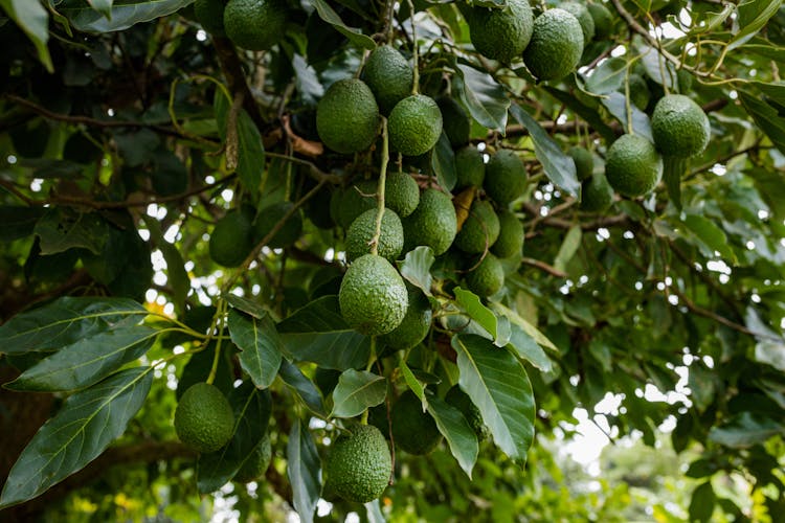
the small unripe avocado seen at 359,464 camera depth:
1.14 m
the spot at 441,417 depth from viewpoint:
1.20 m
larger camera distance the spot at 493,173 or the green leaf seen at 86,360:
The spot at 493,173
